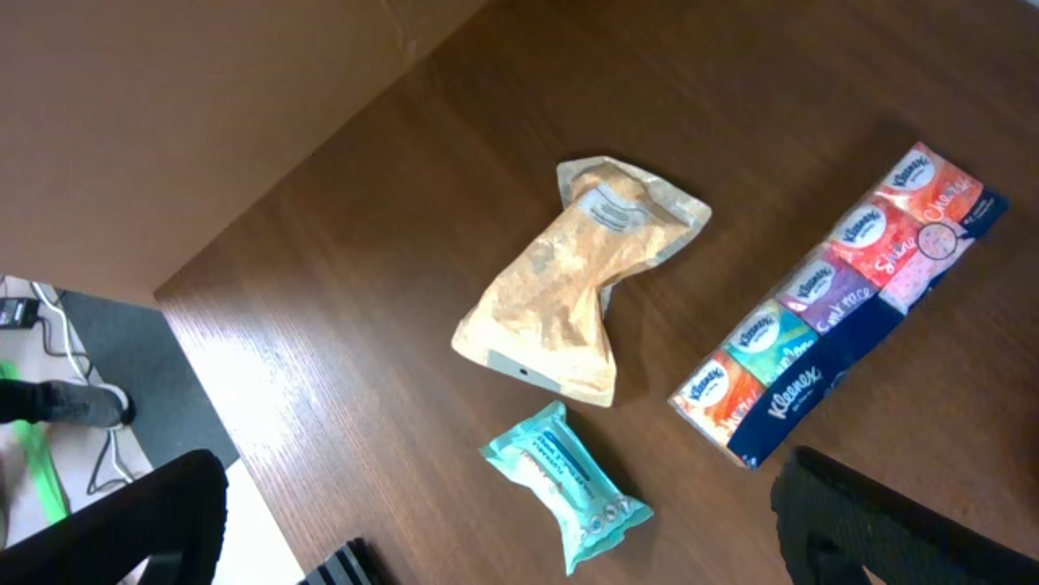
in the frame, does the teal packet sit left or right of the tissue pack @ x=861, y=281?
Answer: left
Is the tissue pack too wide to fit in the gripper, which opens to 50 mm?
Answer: yes
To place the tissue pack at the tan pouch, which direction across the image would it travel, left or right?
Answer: left
